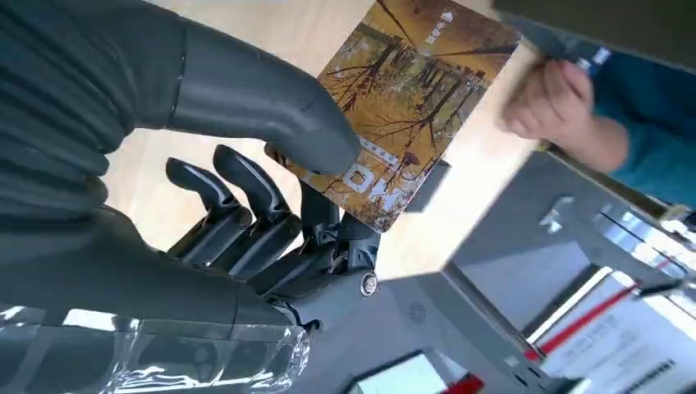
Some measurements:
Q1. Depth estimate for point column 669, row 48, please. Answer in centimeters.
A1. 18.1 cm

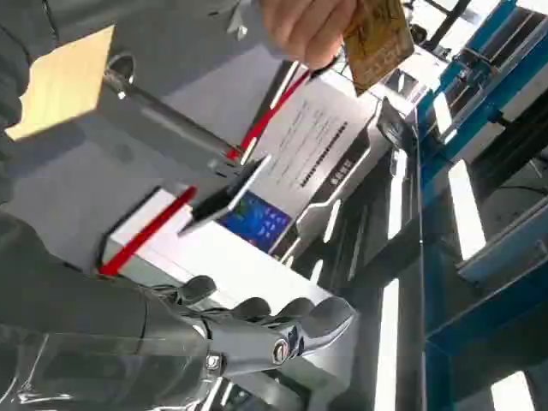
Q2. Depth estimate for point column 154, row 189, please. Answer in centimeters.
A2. 387.5 cm

